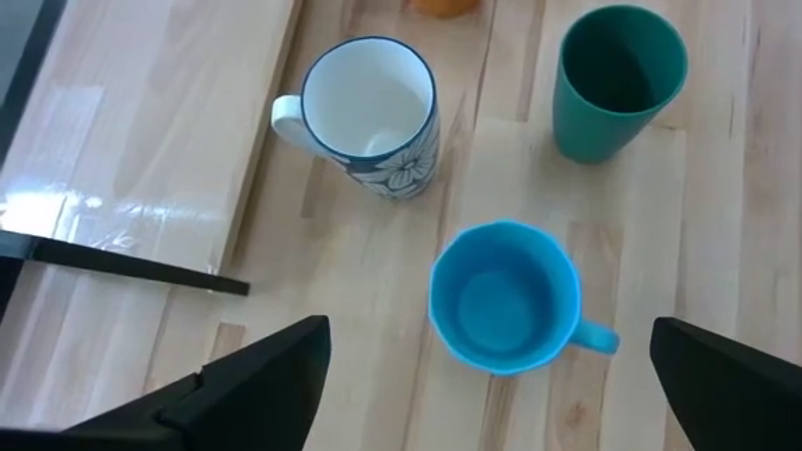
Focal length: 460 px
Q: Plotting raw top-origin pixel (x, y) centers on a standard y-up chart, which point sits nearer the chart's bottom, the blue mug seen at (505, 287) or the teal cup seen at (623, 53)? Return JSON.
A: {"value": "the teal cup"}
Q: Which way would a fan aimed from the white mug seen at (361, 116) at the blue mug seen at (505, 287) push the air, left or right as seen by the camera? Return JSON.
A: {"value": "right"}
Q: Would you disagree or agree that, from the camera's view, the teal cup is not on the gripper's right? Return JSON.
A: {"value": "disagree"}
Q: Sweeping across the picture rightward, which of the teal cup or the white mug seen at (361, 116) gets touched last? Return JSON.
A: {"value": "the teal cup"}
